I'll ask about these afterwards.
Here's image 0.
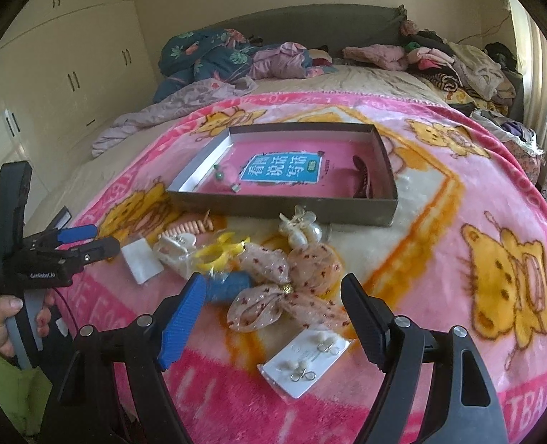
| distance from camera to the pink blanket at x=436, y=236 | 20cm |
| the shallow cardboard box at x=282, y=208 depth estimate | 25cm |
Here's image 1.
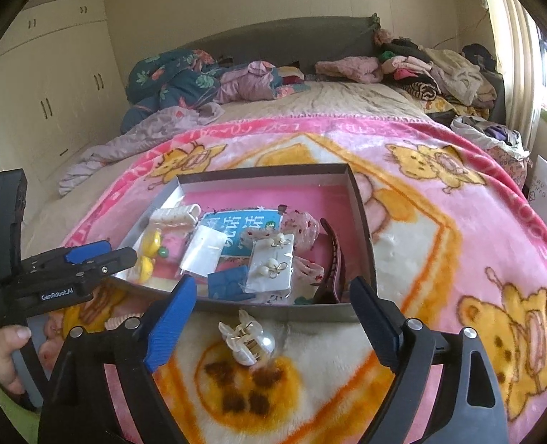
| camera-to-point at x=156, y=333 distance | 7cm |
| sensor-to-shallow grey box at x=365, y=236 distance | 21cm |
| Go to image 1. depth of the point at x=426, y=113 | 102cm |
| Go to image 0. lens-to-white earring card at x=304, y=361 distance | 15cm |
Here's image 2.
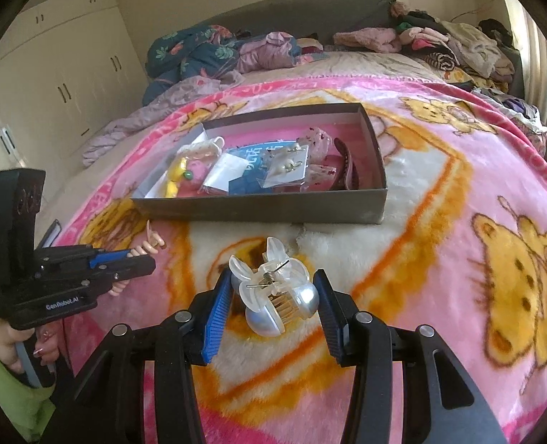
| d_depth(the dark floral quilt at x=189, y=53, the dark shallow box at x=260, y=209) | 77cm |
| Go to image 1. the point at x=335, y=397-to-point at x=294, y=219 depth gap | 9cm |
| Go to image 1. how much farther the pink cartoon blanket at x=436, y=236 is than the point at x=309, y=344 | 5cm |
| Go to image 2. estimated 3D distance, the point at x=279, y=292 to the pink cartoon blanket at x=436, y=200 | 19cm |
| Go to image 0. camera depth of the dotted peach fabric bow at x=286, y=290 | 18cm |
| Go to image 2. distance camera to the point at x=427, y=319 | 12cm |
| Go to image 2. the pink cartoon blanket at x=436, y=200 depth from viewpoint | 18cm |
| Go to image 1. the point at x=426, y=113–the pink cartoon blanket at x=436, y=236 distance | 132cm |
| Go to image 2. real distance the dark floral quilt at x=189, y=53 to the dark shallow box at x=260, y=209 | 136cm |
